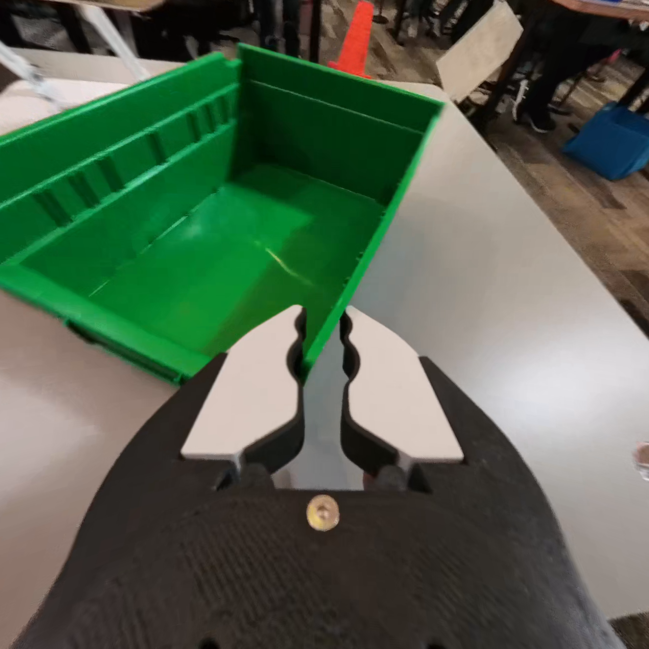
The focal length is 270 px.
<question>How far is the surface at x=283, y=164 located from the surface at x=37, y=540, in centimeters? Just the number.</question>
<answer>37.4</answer>
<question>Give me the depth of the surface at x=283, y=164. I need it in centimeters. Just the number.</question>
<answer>33.1</answer>
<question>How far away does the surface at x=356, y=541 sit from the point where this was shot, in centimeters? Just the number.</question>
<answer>4.7</answer>
